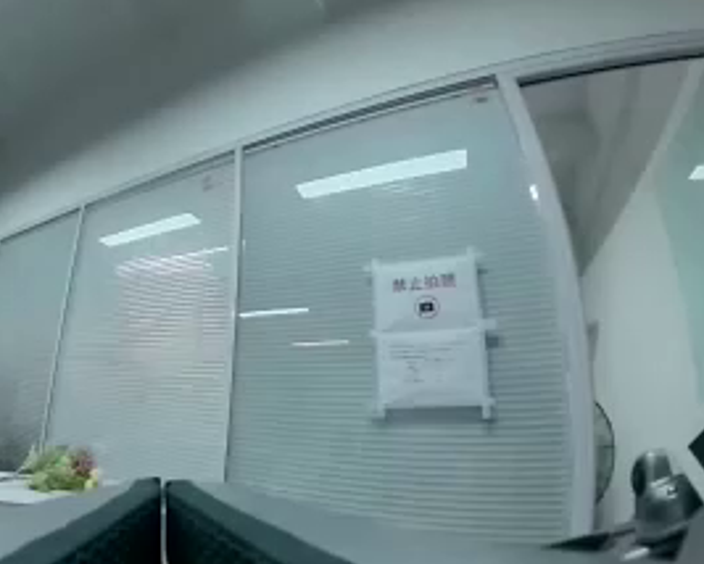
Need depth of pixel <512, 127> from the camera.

about 151.9 centimetres

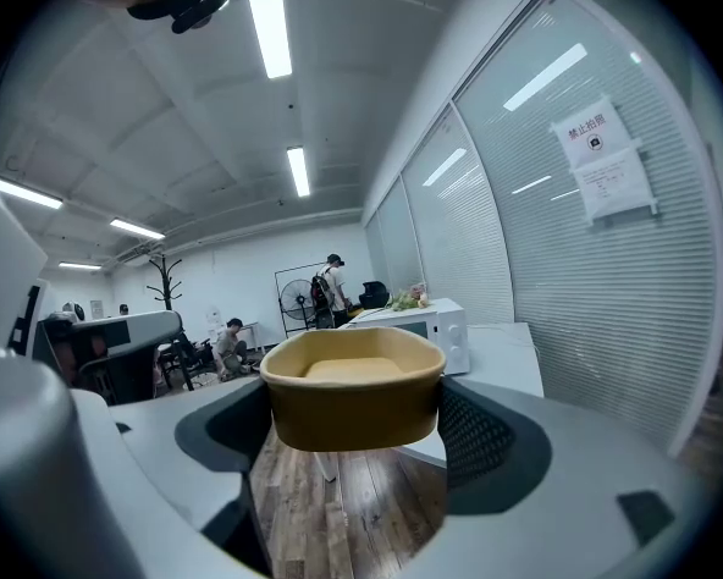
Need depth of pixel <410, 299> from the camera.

about 84.1 centimetres

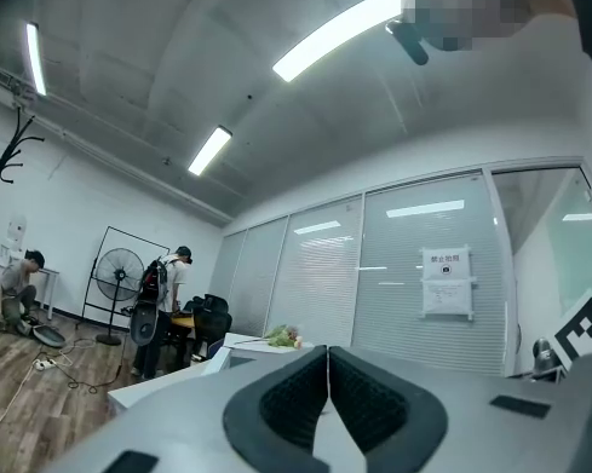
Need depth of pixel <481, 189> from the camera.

about 99.2 centimetres

